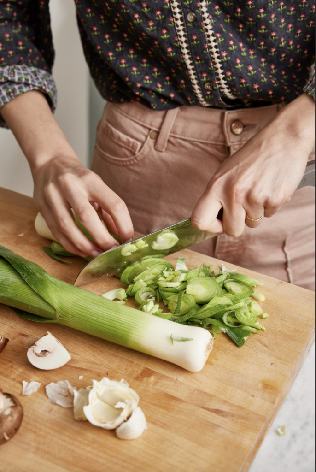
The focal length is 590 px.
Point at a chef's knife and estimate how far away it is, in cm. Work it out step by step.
Location: (122, 262)
Edge pixels: (75, 280), (215, 233)
Apparent size = sqrt((215 - 75)^2 + (280 - 233)^2) = 148 px
True size: about 17.4 cm
Depth = focal length * true size / apparent size = 590 * 17.4 / 148 = 69.4 cm
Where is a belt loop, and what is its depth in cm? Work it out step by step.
Location: (166, 129)
Edge pixels: (158, 150), (177, 106)
Apparent size = sqrt((177 - 158)^2 + (150 - 106)^2) = 48 px
True size: about 6.6 cm
Depth = focal length * true size / apparent size = 590 * 6.6 / 48 = 81.1 cm
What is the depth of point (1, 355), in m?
0.62
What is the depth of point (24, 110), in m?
0.81
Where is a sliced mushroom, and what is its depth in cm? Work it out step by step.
Location: (48, 353)
Edge pixels: (27, 351), (70, 355)
Apparent size = sqrt((70 - 27)^2 + (355 - 351)^2) = 43 px
True size: about 4.3 cm
Depth = focal length * true size / apparent size = 590 * 4.3 / 43 = 59.0 cm
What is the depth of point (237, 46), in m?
0.73
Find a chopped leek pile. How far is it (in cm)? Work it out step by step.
Location: (196, 297)
Edge pixels: (121, 274), (266, 316)
Apparent size = sqrt((266 - 121)^2 + (316 - 274)^2) = 151 px
True size: about 17.1 cm
Depth = focal length * true size / apparent size = 590 * 17.1 / 151 = 66.8 cm
